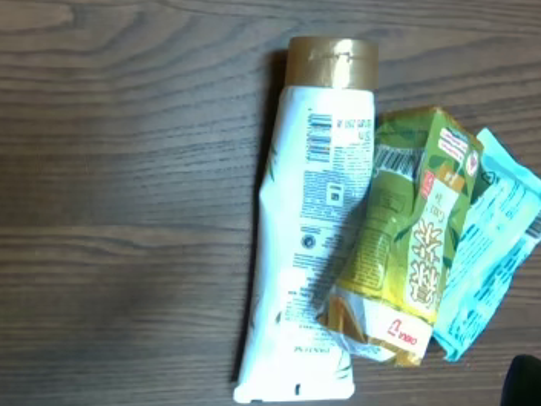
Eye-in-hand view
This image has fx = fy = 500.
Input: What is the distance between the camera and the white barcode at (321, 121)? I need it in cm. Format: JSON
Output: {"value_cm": 25.7}
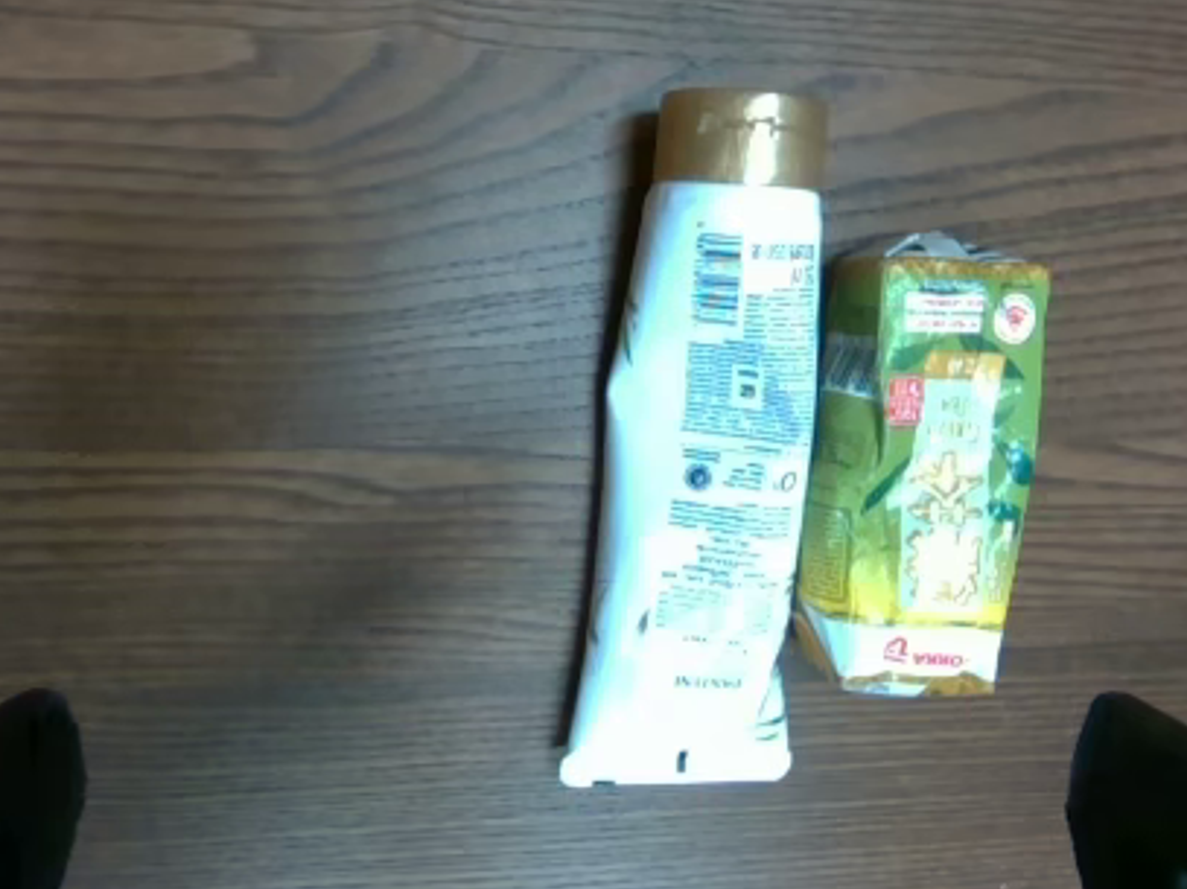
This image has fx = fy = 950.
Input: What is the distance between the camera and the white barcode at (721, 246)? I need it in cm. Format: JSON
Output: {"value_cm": 25.8}
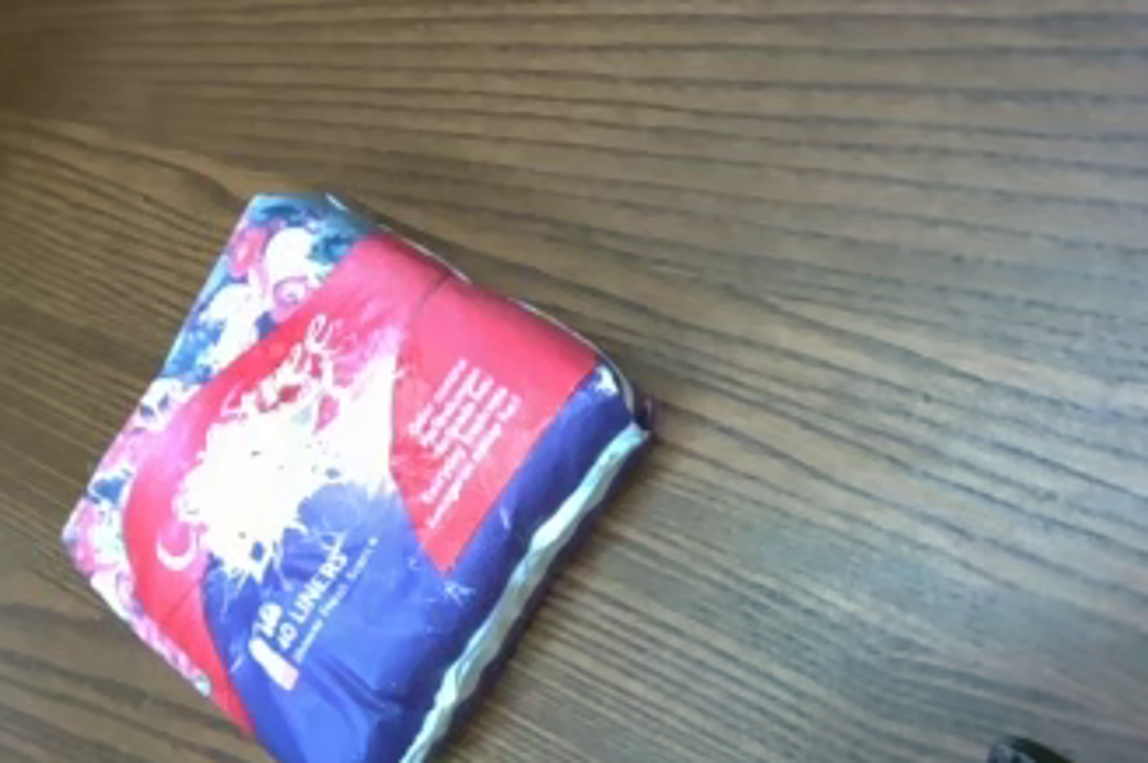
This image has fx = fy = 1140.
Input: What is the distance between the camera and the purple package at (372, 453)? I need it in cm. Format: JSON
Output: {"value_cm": 28.4}
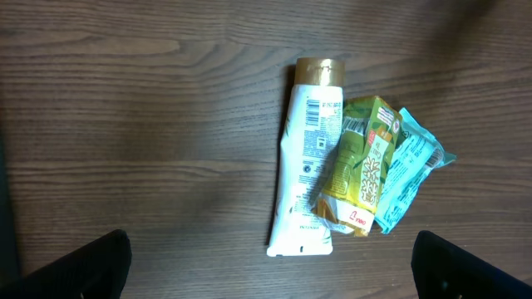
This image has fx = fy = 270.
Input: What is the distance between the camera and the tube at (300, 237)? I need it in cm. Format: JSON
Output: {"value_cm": 28.6}
